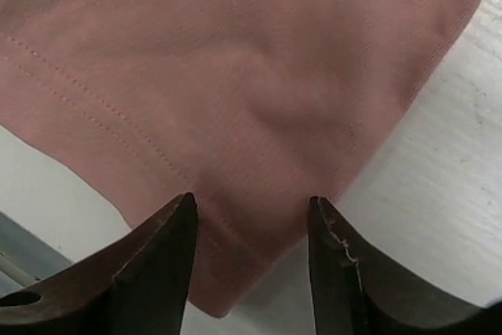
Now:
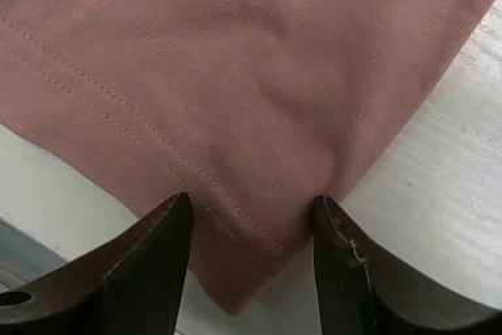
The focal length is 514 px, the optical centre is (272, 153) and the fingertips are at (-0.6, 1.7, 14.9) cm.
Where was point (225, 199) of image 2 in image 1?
[212, 208]
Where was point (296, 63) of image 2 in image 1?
[280, 81]
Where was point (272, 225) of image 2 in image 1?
[255, 233]
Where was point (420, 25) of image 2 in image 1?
[396, 47]
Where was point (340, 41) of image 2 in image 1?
[321, 61]
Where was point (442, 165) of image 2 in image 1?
[417, 183]
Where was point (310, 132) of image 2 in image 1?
[294, 145]
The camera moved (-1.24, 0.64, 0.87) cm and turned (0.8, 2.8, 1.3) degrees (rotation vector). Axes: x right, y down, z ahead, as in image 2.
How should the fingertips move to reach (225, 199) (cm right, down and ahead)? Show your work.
In image 1: (212, 208)
Lens distortion: small
Without the rotation = (212, 208) rotated by (-0.8, -2.8, -1.3) degrees = (188, 217)
Disparity in x = 188 - 225 = -37 px
Pixels from centre = 188 - 272 = -84 px
Depth = (focal length × move right - pixels from centre × move ahead) / disparity = (514 × (-1.24) - (-84) × 0.87) / (-37) = (-637.36 - (-73.08)) / (-37) = -564.28 / (-37) = 15.3 cm
Right of the camera = (x - centre x) × depth / focal length = (225 - 272) × 15.3 / 514 = -1.4 cm
Down from the camera = (y - centre y) × depth / focal length = (199 - 153) × 15.3 / 514 = 1.4 cm
From the fingertips = (right, down, depth) - fingertips = (-1.4, 1.4, 15.3) - (-0.6, 1.7, 14.9) = (-0.8, -0.3, 0.4) cm
Between the fingers? yes
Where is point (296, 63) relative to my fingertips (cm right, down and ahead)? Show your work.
In image 1: (280, 81)
Lens distortion: small
Without the rotation = (280, 81) rotated by (-0.8, -2.8, -1.3) degrees = (253, 88)
Disparity in x = 253 - 296 = -43 px
Pixels from centre = 253 - 272 = -19 px
Depth = (focal length × move right - pixels from centre × move ahead) / disparity = (514 × (-1.24) - (-19) × 0.87) / (-43) = (-637.36 - (-16.53)) / (-43) = -620.83 / (-43) = 14.4 cm
Right of the camera = (x - centre x) × depth / focal length = (296 - 272) × 14.4 / 514 = 0.7 cm
Down from the camera = (y - centre y) × depth / focal length = (63 - 153) × 14.4 / 514 = -2.5 cm
From the fingertips = (right, down, depth) - fingertips = (0.7, -2.5, 14.4) - (-0.6, 1.7, 14.9) = (1.3, -4.2, -0.5) cm
Between the fingers? no
